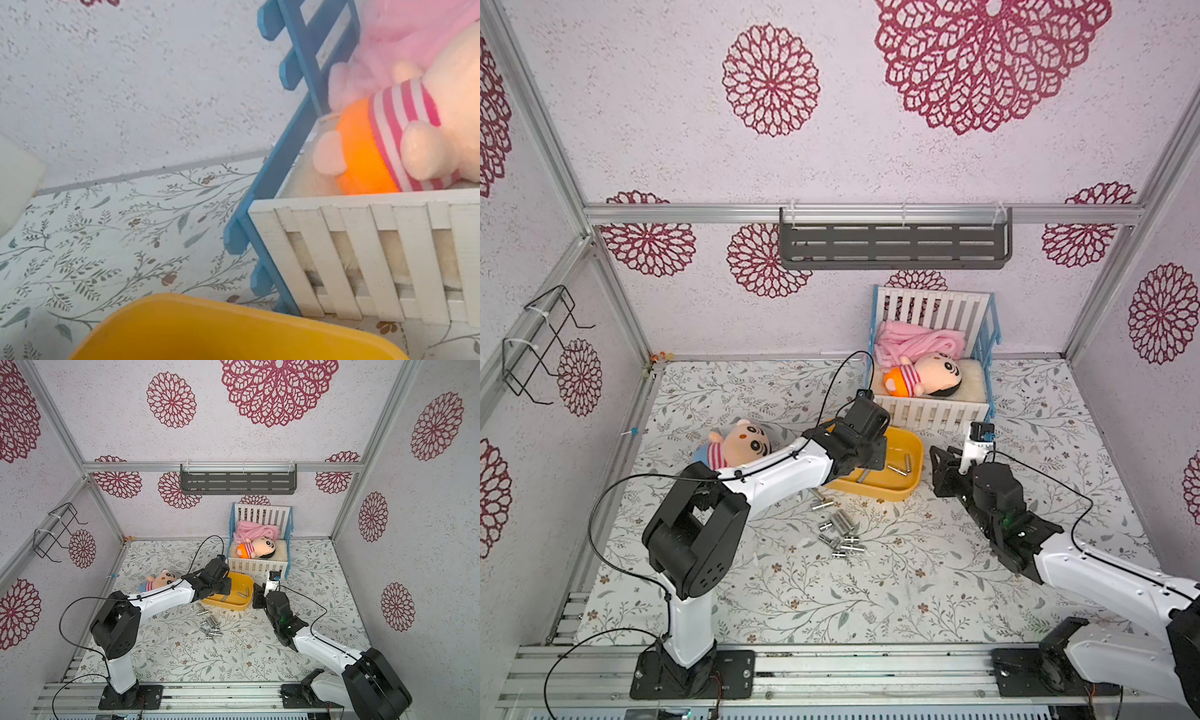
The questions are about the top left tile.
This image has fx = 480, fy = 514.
[request] Does the yellow storage box at pixel (263, 320) lie beyond 40cm of the camera? Write 1 for yes and 0 for no.
[reply] 0
[request] Need to know how much deeper the spot at pixel (160, 142) is than the spot at pixel (348, 233). [cm] Just the number.
[reply] 40.7
[request] Find out if the spot at pixel (432, 211) is farther than 60cm from the camera
Write 1 for yes and 0 for no.
[reply] 0
[request] Is the spot at pixel (94, 1) more than 40cm from where the picture was taken? Write 1 for yes and 0 for no.
[reply] 1
[request] what is distance of the spot at pixel (146, 260) to the camera
[cm] Just the number.
[reply] 51.9
[request] The spot at pixel (38, 350) — depth? [cm] Just the number.
[reply] 48.2
